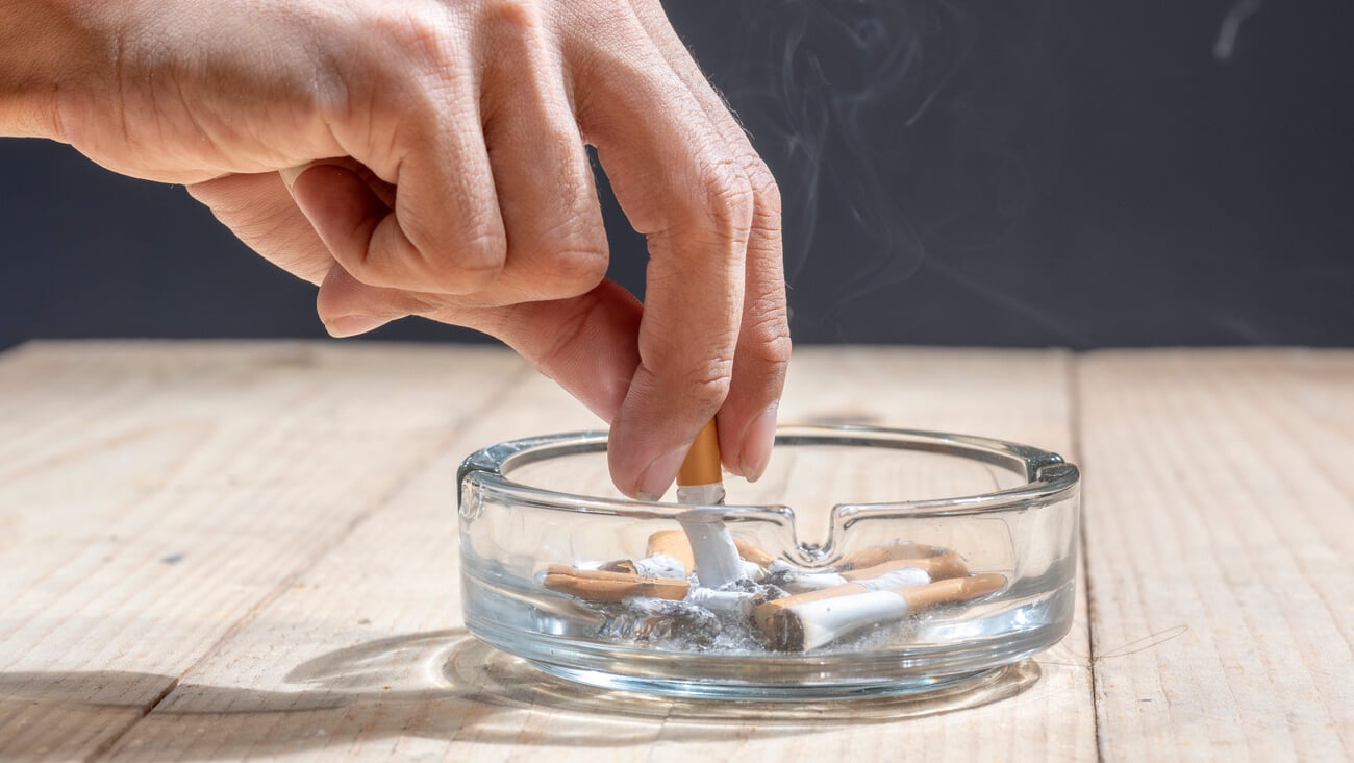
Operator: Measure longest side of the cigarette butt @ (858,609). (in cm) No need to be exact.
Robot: 5
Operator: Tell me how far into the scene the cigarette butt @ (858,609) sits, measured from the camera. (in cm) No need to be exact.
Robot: 40
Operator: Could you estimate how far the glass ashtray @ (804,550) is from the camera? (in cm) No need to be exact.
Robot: 44
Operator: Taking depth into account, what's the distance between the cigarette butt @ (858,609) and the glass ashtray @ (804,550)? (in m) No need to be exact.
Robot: 0.04
